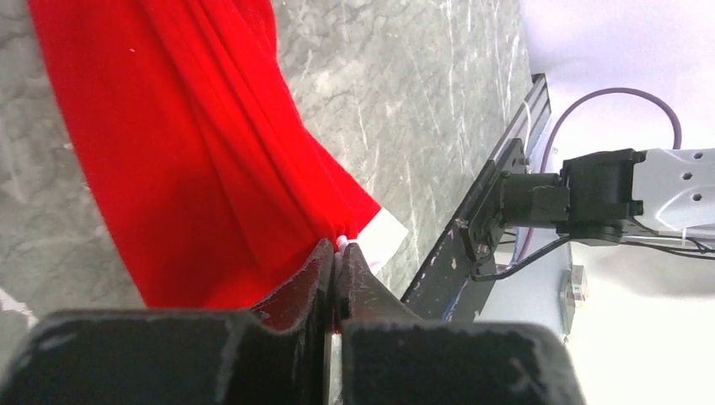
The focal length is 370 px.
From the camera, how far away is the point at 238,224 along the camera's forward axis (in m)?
0.161

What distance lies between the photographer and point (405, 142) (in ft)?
0.959

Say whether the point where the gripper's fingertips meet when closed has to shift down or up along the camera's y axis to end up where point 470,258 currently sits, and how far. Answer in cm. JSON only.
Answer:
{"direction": "down", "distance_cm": 4.0}

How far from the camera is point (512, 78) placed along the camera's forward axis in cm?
48.5

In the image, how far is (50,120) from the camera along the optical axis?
0.125 m

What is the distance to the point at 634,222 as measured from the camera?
31.9 centimetres

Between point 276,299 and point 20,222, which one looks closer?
point 276,299

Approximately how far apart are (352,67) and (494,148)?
0.858ft

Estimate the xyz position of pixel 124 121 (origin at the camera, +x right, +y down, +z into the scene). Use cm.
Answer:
(-9.1, -3.3, 14.2)

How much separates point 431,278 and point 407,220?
66 millimetres

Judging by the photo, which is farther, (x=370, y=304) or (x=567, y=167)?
(x=567, y=167)

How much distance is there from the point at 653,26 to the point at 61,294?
2.207 ft

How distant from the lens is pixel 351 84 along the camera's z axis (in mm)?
242

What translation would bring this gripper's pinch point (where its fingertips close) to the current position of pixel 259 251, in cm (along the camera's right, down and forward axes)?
(-3.7, 0.3, 1.1)

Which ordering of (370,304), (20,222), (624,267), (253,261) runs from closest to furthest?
1. (370,304)
2. (20,222)
3. (253,261)
4. (624,267)

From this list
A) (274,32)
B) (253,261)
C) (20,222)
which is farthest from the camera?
(274,32)

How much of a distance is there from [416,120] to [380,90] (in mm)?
52

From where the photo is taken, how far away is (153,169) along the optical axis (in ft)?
0.490

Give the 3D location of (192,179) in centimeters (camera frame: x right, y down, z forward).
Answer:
(-7.1, -1.1, 15.7)

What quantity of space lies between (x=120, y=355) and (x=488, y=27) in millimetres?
475

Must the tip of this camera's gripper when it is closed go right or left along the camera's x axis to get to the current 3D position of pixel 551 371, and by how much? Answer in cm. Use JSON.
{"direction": "right", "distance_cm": 2.3}

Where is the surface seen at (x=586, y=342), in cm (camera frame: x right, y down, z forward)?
(58.1, 34.7, 91.0)

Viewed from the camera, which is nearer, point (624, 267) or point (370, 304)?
point (370, 304)

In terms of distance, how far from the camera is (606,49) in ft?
1.727

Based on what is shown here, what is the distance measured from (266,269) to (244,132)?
0.060 m

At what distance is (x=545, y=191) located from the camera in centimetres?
38.5

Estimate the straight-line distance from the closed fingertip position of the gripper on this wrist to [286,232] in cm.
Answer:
2.6
